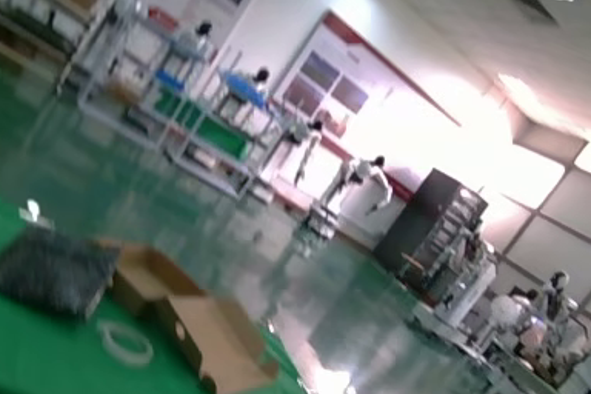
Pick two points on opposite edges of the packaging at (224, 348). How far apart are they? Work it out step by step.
Actual span: about 21.4 cm
Edges: (190, 297), (251, 389)
Span in the image = sqrt((251 - 190)^2 + (389 - 297)^2) = 110 px
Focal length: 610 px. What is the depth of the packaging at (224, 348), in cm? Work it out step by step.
Depth = focal length * actual span / span in the image = 610 * 21.4 / 110 = 118.7 cm
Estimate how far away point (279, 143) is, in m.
8.000
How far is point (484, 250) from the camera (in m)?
7.068
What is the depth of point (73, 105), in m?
6.626
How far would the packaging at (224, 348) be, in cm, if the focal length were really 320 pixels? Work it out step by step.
Depth = focal length * actual span / span in the image = 320 * 21.4 / 110 = 62.3 cm
